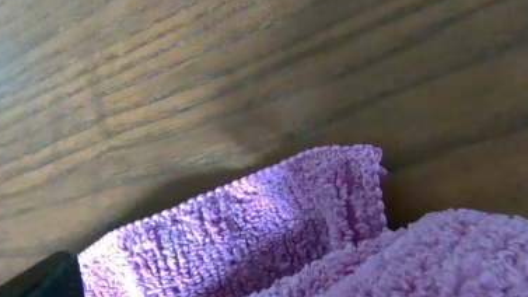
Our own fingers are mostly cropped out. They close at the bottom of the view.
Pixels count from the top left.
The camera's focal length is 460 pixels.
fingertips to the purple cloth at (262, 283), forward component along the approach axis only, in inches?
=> 0.9
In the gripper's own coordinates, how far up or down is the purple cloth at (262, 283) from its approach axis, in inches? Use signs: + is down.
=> 0.8
